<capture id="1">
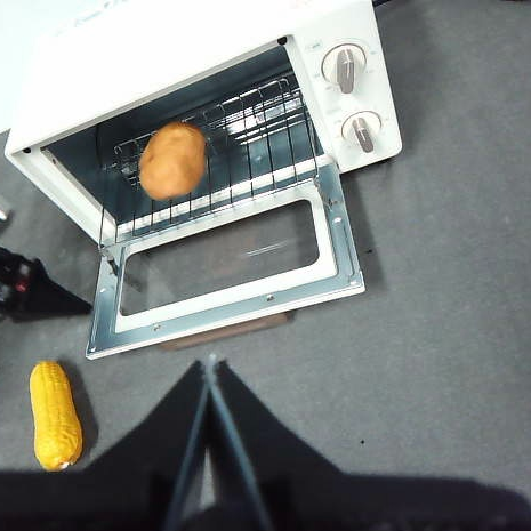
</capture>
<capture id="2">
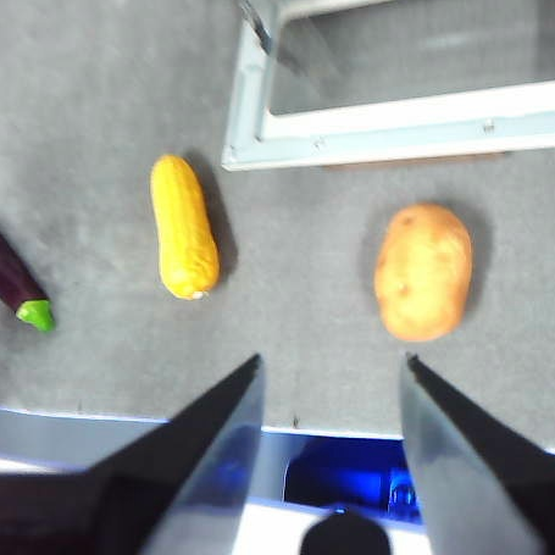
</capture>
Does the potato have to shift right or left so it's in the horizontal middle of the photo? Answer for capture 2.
Left.
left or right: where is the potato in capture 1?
Left.
